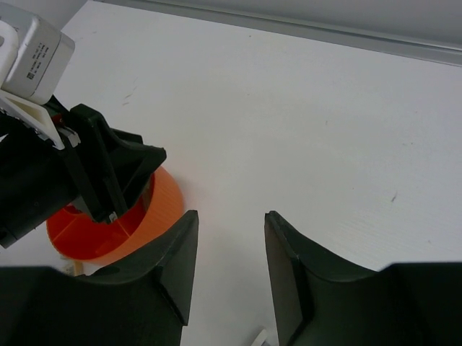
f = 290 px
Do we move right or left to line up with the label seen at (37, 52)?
Left.
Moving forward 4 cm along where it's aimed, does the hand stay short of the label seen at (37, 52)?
Yes.
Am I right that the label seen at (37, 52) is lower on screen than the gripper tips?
No.
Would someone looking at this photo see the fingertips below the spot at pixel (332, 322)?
No.
